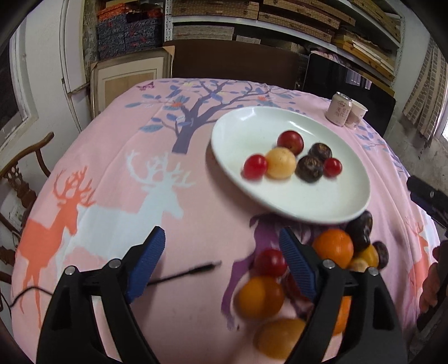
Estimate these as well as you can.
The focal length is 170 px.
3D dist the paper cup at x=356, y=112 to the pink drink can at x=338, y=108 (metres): 0.07
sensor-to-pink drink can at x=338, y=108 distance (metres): 0.36
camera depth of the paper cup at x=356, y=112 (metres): 0.36
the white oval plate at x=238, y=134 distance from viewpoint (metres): 0.27
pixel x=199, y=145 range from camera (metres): 0.26
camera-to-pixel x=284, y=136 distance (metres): 0.23
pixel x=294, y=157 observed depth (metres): 0.21
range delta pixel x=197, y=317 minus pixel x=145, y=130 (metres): -0.16
